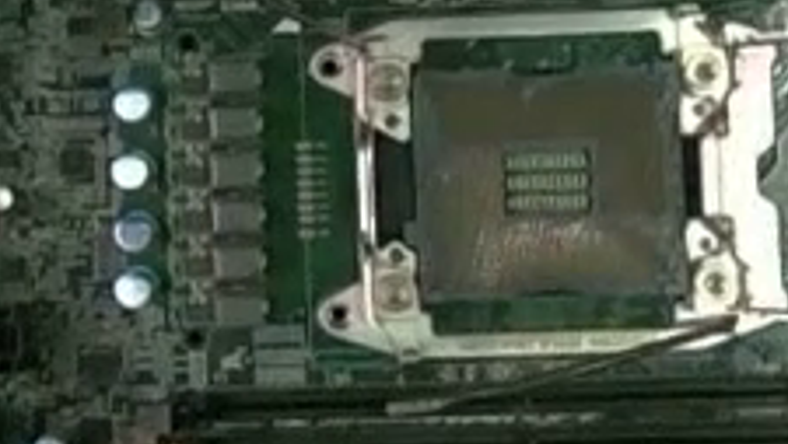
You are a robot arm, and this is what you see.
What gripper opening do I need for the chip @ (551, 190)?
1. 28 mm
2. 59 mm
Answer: 2
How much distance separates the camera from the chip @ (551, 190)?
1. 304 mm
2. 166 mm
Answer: 1
